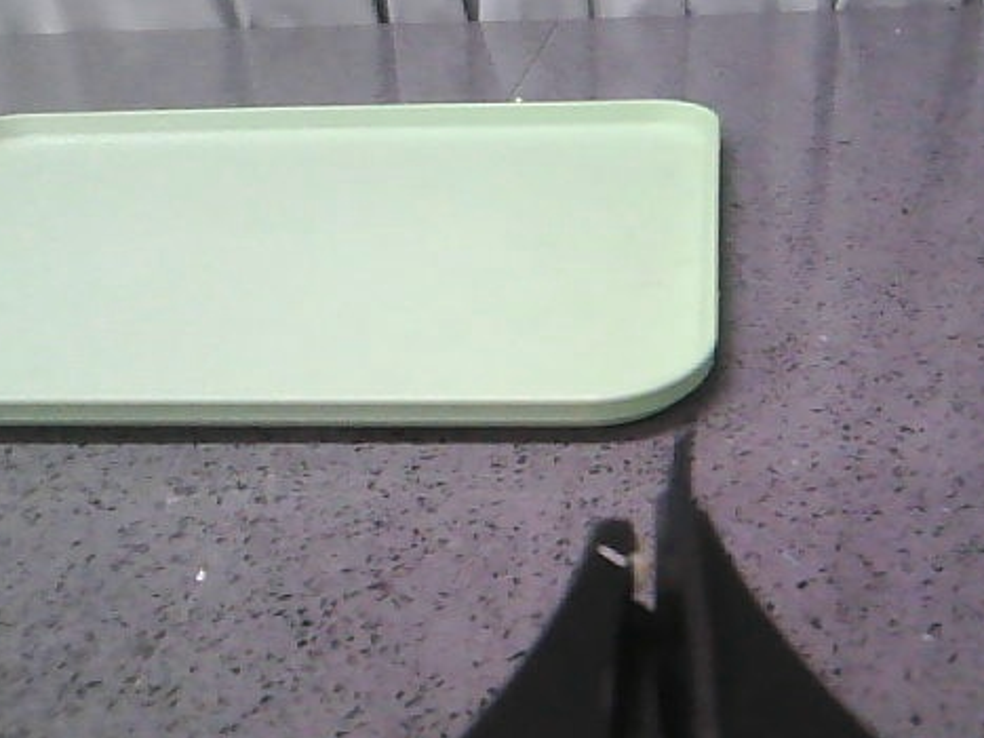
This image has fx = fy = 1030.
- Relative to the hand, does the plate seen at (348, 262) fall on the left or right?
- left
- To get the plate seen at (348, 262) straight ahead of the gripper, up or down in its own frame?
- down
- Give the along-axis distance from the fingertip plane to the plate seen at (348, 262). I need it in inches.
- 10.3in
